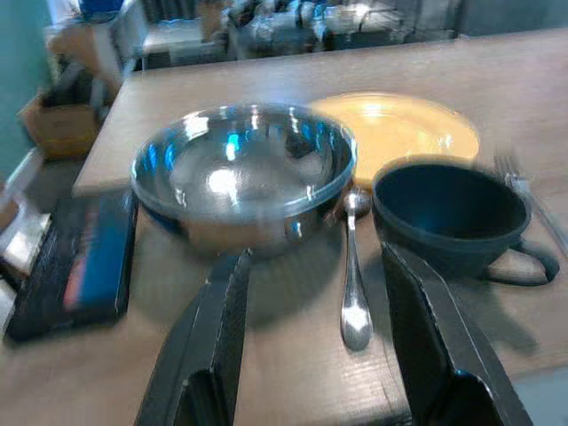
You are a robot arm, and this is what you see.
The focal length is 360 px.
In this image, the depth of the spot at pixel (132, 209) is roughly 34.5 cm.
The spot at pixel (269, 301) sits 26.4 cm from the camera.
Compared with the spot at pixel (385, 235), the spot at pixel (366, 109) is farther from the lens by 23.2 cm.
